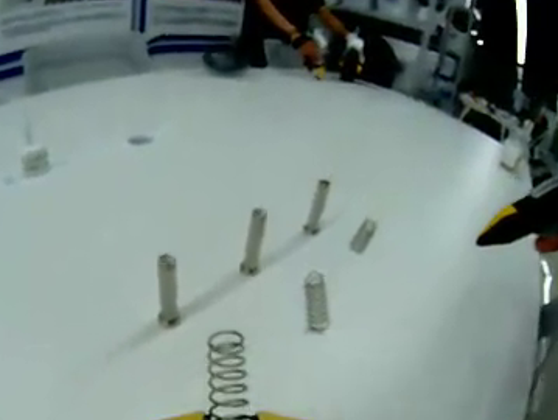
z offset point column 24, row 24 from point column 196, row 330 (m)	1.035
range to point column 366, row 153 (m)	0.609
measured distance point column 24, row 24 to point column 196, row 330 (m)	2.074
